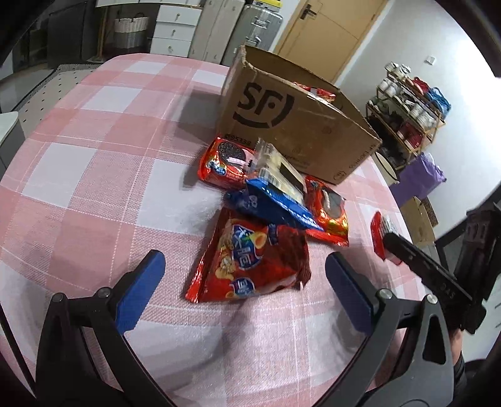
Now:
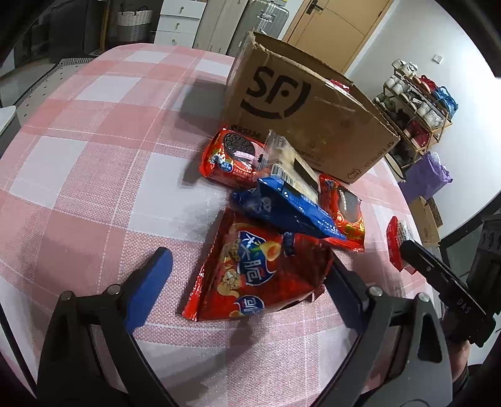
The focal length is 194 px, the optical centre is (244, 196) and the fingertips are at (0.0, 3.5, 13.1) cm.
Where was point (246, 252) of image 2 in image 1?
[238, 242]
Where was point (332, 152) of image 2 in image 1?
[317, 156]
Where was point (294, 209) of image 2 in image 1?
[277, 205]
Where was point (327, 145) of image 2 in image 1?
[312, 150]
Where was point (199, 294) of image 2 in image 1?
[201, 279]
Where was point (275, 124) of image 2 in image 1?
[264, 132]
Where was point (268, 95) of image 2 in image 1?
[257, 107]
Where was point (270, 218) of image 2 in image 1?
[257, 212]
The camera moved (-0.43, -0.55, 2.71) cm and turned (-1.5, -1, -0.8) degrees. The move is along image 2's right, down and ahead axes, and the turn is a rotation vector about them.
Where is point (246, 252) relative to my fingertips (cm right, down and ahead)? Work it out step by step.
Match in image 1: (238, 242)
Lens distortion: too large to triangulate
Depth ≈ 11.2 cm
Right of the camera ≈ 0.1 cm
Down from the camera ≈ 3.4 cm
From the fingertips = (right, down, depth) − fingertips = (0.1, 3.4, 11.2) − (0.0, 3.5, 13.1) = (0.1, -0.1, -1.9) cm
Is that point where the fingertips would close? yes
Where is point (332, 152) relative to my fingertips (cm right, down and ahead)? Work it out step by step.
Match in image 1: (317, 156)
Lens distortion: too large to triangulate
Depth ≈ 21.3 cm
Right of the camera ≈ 10.6 cm
Down from the camera ≈ -5.3 cm
From the fingertips = (right, down, depth) − fingertips = (10.6, -5.3, 21.3) − (0.0, 3.5, 13.1) = (10.6, -8.8, 8.2) cm
Is that point where the fingertips would close? no
